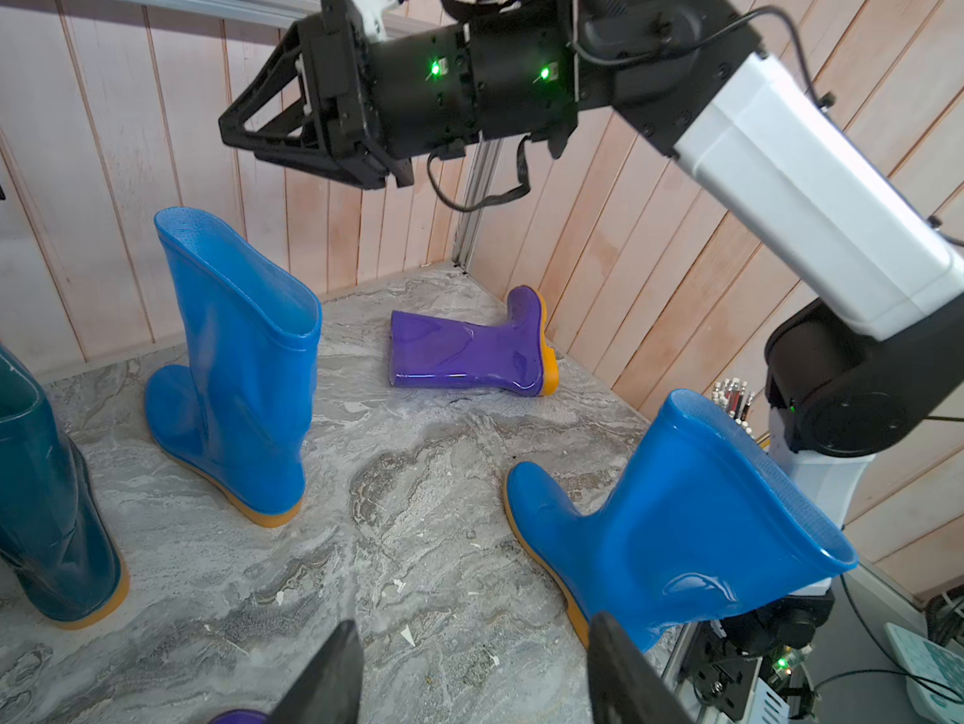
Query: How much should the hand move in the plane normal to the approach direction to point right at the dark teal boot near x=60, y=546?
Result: 0.269 m left, 0.122 m down
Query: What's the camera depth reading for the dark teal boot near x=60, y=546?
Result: 0.277 m
